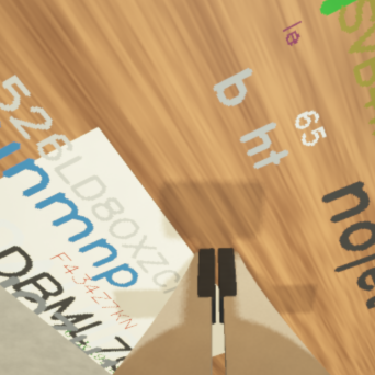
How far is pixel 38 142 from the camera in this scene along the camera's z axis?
0.16 meters

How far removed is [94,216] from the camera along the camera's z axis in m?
0.18

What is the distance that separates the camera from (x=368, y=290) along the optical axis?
198mm

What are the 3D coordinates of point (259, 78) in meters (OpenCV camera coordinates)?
(0.030, -0.045, 0.138)

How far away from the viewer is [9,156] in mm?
166

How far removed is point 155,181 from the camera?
16.8 cm

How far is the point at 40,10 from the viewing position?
0.13 metres

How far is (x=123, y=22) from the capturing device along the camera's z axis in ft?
0.43

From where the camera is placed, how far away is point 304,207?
17.0cm

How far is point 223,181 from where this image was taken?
165 millimetres
